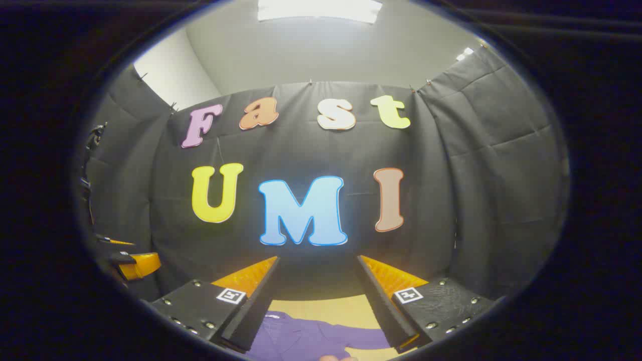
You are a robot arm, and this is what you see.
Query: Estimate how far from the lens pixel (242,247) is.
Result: About 59.8 centimetres
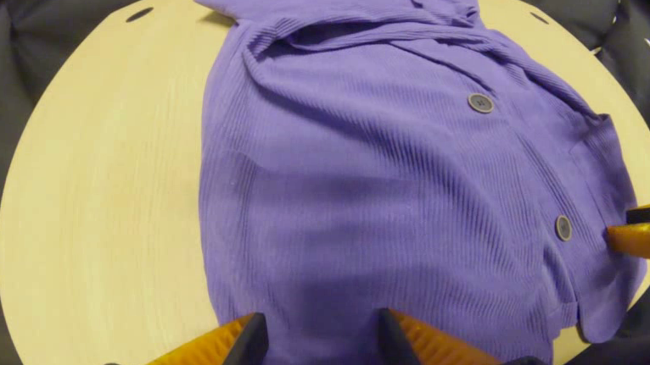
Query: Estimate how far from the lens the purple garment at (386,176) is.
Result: About 16.2 centimetres
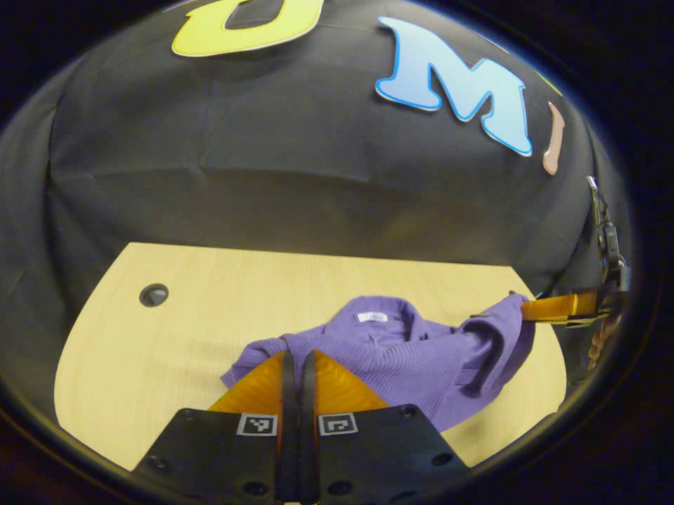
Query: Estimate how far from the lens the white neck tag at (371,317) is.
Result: About 35.1 centimetres
